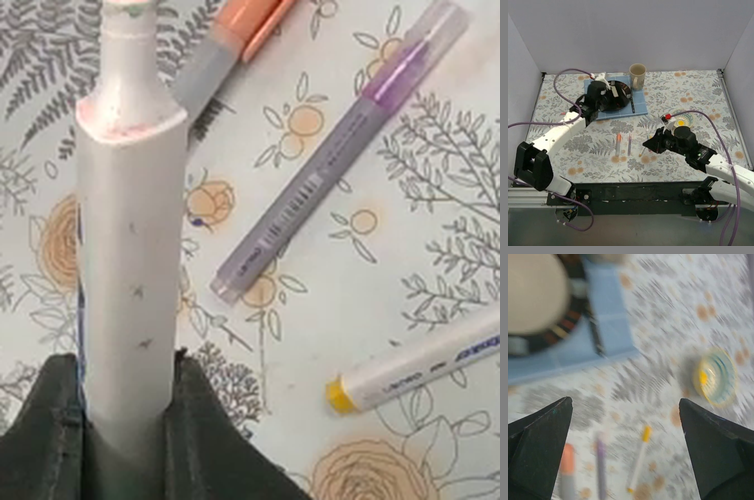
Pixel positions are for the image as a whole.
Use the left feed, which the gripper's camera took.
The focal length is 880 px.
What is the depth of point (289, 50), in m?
0.31
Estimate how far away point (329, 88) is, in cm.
30.0
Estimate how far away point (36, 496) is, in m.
0.09
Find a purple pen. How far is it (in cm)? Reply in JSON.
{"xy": [338, 152], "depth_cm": 28.3}
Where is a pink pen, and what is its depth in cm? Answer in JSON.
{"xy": [128, 191], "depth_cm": 9.5}
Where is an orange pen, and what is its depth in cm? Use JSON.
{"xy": [240, 23], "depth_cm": 30.2}
